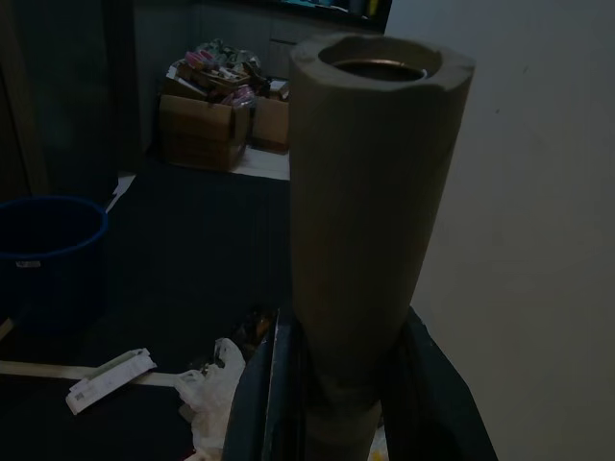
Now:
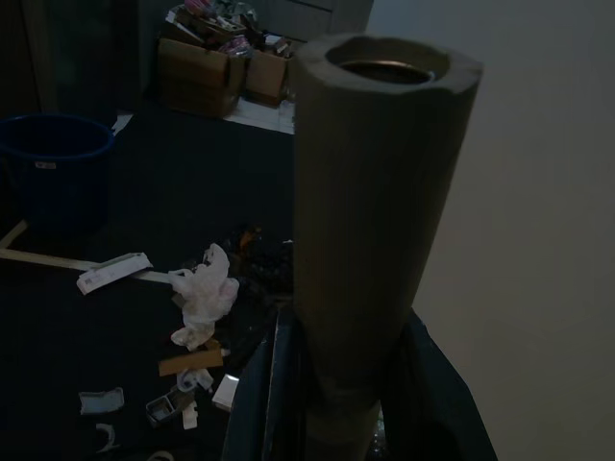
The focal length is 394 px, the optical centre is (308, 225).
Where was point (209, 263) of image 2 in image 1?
[221, 364]
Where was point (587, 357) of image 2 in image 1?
out of view
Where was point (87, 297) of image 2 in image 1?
[79, 416]
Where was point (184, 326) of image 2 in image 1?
[194, 451]
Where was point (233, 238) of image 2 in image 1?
[247, 324]
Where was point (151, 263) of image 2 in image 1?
[154, 362]
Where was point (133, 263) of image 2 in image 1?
[133, 366]
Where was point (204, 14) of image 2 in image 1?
[205, 68]
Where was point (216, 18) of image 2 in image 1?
[218, 70]
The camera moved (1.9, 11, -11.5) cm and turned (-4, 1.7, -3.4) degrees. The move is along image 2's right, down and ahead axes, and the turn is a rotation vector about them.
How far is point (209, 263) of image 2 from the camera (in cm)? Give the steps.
In image 1: (221, 364)
Lens distortion: small
With the camera's turn undone = (221, 364) rotated by (4, -1.7, 3.4) degrees = (203, 329)
Parallax in y = 329 − 263 = 66 px
Pixels from centre = 329 − 225 = 104 px
Depth = (focal length × move down − pixels from centre × move ahead) ÷ parallax = (394 × 11 − 104 × (-11.5)) ÷ 66 = (4334 − (-1196)) ÷ 66 = 5530 ÷ 66 = 83.8 cm
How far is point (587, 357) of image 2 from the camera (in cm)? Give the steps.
In image 1: out of view, so can't triangulate
Depth ≈ 41.3 cm
